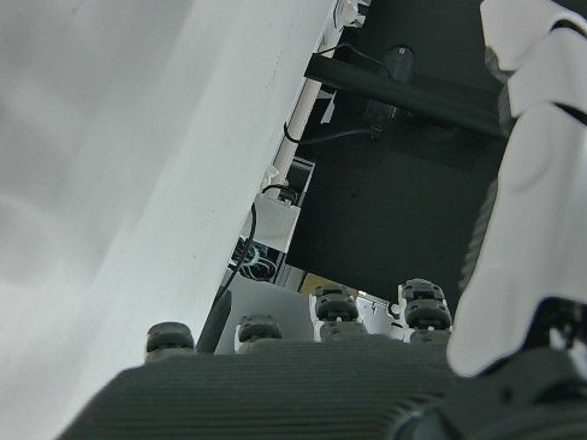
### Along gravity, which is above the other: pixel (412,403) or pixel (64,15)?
It's pixel (412,403).

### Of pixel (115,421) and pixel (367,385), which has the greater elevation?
Pixel (367,385) is higher.

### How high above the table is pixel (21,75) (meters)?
It's 0.000 meters up.

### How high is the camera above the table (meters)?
It's 0.078 meters up.

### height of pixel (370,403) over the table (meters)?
Its height is 0.095 meters.

